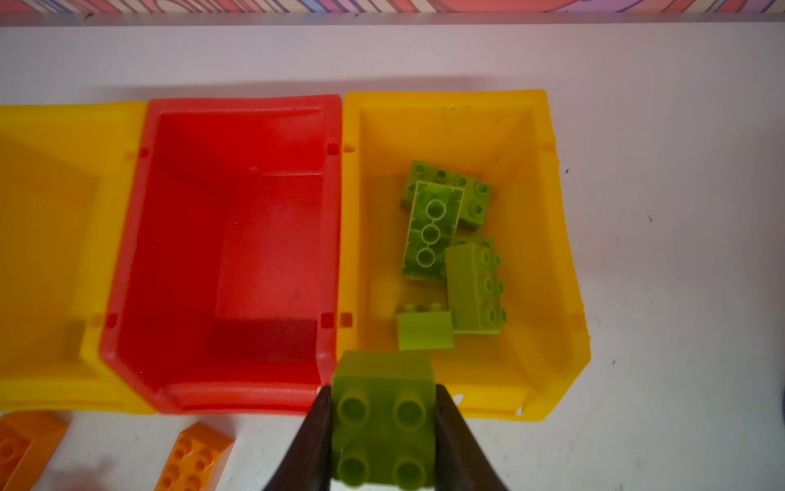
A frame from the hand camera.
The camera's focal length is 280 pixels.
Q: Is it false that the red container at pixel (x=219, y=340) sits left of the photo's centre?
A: No
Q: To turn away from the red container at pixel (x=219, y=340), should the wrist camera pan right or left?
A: Right
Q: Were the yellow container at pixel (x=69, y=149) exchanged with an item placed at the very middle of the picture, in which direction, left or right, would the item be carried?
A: Left
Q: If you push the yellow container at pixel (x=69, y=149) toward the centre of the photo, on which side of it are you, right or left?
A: Left
